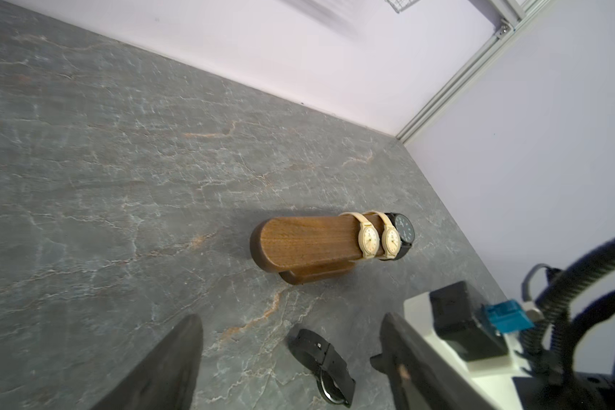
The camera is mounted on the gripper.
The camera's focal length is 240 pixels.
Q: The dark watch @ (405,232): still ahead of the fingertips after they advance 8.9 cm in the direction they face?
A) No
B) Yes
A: B
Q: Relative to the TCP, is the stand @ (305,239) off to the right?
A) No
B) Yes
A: B
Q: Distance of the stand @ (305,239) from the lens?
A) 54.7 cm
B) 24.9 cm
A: B
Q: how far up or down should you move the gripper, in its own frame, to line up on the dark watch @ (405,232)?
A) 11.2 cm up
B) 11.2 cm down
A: B
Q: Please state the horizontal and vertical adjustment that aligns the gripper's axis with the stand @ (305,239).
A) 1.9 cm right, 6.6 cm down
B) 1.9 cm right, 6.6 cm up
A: A
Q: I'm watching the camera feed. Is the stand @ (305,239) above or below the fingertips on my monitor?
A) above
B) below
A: A
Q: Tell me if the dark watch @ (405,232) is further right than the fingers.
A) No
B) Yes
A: B
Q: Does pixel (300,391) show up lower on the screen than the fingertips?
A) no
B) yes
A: B
